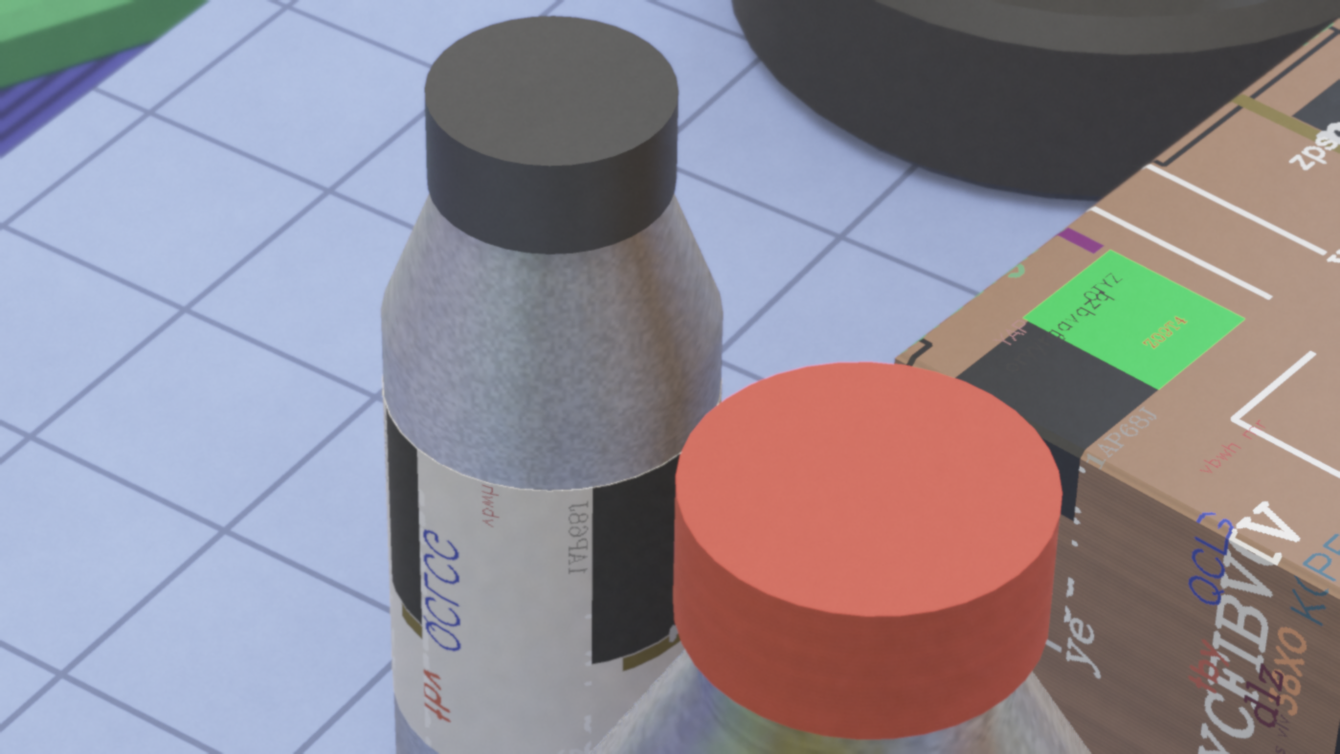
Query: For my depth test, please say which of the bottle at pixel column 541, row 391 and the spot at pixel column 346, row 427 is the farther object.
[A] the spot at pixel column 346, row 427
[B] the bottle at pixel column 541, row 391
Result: A
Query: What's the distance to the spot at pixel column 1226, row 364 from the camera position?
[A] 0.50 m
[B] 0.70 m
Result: A
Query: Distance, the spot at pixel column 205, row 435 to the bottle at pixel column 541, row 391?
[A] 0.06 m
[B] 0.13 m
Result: B
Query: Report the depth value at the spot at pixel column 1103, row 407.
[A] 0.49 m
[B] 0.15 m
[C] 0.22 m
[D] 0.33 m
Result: A
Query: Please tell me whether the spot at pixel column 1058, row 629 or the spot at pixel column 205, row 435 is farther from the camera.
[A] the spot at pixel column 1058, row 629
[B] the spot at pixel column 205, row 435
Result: B
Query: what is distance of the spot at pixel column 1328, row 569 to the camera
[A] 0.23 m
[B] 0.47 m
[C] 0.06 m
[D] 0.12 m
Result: B
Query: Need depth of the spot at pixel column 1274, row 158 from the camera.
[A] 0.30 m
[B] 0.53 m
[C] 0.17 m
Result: B
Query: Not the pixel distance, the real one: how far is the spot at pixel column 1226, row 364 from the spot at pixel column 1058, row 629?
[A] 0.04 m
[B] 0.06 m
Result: A
